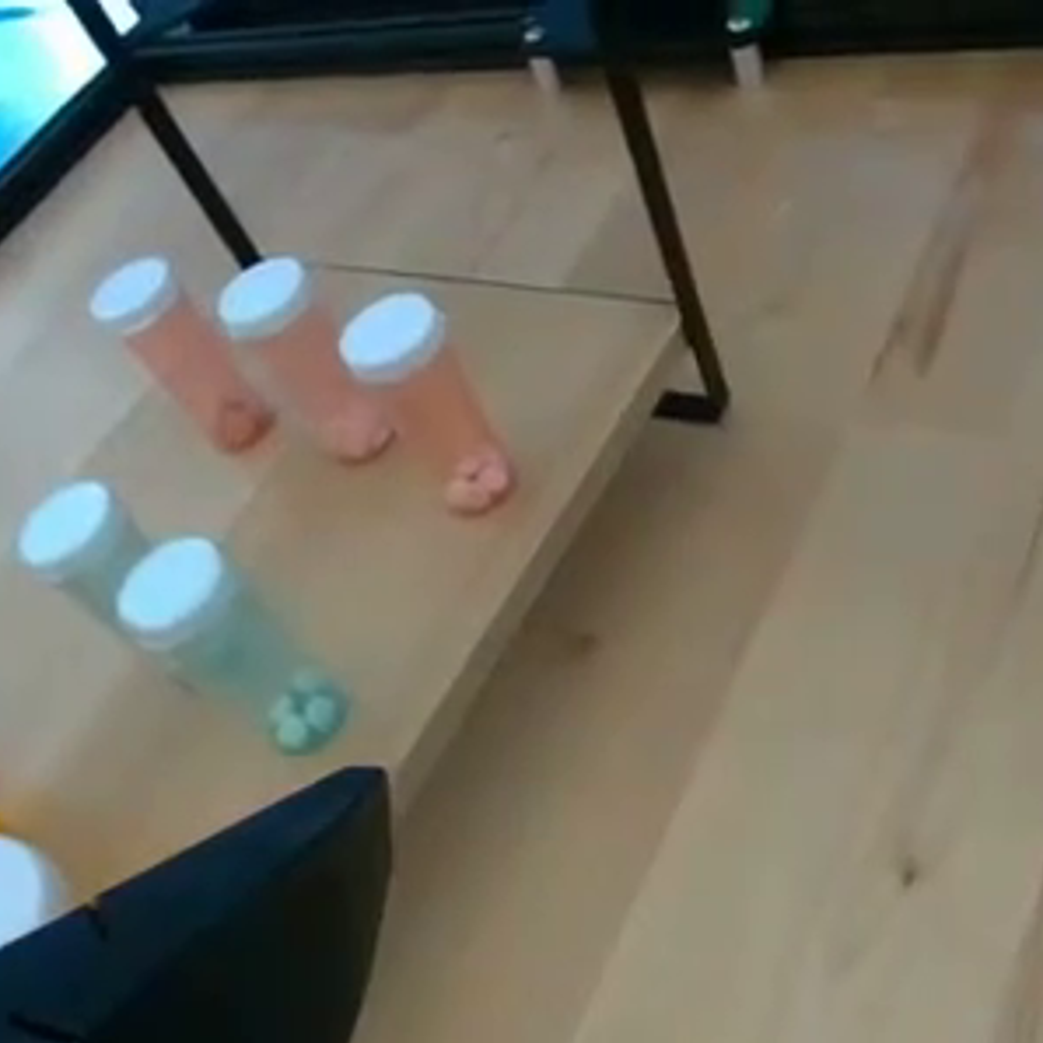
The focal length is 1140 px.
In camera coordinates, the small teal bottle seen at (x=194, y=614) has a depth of 9.8 inches.
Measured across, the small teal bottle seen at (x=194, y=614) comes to 1.0 inches.
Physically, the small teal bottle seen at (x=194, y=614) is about 2.6 inches in length.
